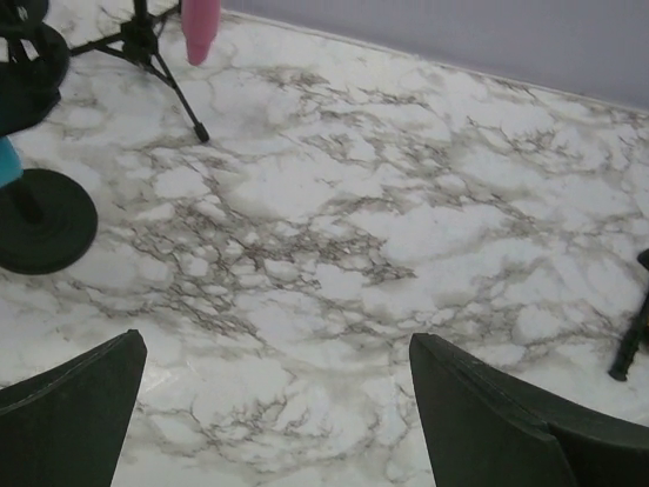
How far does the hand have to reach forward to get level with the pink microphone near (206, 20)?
13.5 inches.
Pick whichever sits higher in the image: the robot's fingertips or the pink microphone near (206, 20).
The pink microphone near (206, 20).
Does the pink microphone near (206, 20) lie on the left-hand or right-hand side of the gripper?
Left.
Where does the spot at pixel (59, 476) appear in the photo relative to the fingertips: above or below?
Below.
